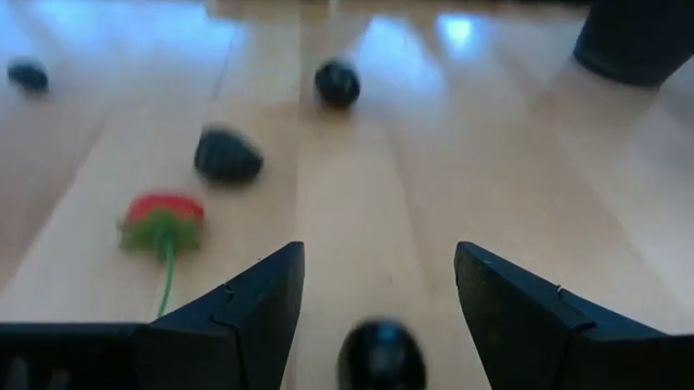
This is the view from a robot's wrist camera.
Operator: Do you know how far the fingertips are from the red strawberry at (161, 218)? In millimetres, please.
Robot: Around 78 millimeters
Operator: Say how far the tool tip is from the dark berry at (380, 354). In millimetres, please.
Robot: Around 28 millimeters
